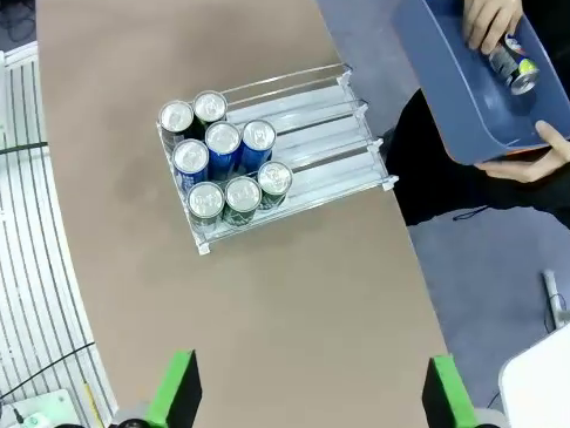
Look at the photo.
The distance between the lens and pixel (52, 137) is 693 millimetres.
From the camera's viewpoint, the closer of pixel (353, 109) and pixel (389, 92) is pixel (353, 109).
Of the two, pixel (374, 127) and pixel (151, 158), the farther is pixel (374, 127).
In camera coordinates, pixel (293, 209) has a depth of 740 millimetres.
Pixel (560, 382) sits 777 millimetres from the camera.
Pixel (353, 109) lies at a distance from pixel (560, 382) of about 780 millimetres.
